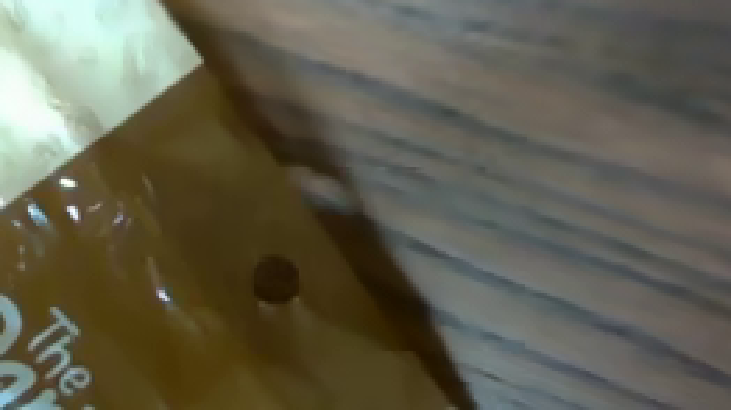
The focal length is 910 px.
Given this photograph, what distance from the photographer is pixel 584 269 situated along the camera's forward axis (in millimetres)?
148

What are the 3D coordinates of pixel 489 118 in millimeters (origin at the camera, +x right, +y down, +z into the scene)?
(18, -13, 143)

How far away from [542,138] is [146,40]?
61 millimetres

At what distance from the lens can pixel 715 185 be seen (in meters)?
0.141

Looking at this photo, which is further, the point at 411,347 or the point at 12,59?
the point at 411,347

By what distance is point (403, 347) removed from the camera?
0.153 metres

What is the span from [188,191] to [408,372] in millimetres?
47

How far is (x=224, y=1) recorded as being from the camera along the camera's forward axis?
0.469 ft

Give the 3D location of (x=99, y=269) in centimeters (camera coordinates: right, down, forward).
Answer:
(-3.9, 1.0, 13.1)

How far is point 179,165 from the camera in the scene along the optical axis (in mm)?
134

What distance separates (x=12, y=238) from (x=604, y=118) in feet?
0.287

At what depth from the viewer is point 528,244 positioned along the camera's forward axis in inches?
5.84

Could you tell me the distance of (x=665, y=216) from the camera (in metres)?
0.143

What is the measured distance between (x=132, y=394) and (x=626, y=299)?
0.075 meters

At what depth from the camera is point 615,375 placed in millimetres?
153

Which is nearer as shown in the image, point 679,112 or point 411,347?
point 679,112

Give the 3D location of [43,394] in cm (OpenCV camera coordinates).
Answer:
(-4.8, 2.9, 13.3)

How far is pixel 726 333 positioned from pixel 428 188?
4.7cm

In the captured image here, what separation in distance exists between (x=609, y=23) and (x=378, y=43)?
0.105ft

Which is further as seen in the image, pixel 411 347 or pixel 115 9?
pixel 411 347

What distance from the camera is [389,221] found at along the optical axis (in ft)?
0.496
